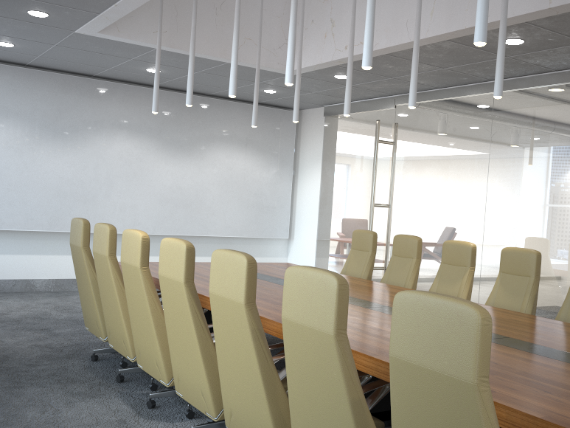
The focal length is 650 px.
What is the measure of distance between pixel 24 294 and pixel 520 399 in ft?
29.7

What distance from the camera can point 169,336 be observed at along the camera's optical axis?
4544 millimetres

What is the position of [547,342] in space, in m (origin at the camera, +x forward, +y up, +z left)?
(4.15, -0.84, -1.70)

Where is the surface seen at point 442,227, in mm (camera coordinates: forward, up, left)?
(9394, -198, -2295)

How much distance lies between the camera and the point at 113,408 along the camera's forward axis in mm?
5146

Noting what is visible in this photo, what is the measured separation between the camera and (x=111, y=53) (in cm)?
889

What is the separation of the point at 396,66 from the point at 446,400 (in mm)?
6654

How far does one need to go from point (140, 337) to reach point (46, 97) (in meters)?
6.41

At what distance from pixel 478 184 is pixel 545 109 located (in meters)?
1.37

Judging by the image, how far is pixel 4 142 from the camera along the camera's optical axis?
10.1m

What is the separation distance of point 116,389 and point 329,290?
349 cm

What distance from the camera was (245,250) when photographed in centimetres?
1253

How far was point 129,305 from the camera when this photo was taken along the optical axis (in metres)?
5.22

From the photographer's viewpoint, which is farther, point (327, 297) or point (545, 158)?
point (545, 158)

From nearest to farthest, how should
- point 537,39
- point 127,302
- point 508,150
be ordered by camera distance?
point 127,302, point 537,39, point 508,150

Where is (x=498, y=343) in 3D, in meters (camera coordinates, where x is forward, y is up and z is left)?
(4.03, -0.81, -1.34)

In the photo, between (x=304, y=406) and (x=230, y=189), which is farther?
(x=230, y=189)

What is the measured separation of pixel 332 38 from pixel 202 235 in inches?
193

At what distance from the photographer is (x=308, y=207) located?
12475 mm

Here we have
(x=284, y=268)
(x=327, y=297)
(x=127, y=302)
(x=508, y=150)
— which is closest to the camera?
(x=327, y=297)

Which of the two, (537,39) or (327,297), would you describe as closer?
(327,297)

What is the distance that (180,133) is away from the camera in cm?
1151

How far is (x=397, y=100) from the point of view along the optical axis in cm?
1033
